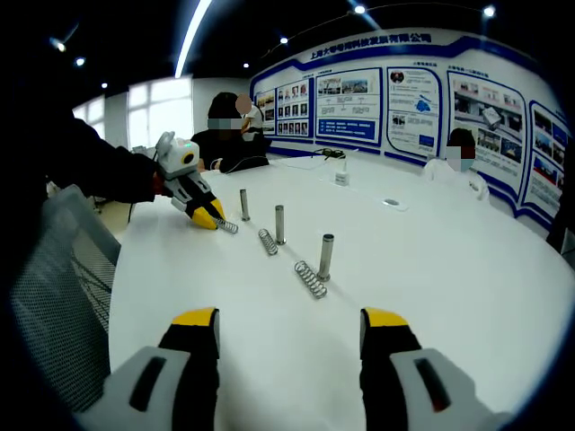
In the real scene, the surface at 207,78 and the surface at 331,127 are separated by 128.9 inches, point to point.
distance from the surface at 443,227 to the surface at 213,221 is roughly 18.7 inches
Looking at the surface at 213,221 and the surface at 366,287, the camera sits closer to the surface at 366,287.
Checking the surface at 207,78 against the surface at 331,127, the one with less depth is the surface at 331,127.
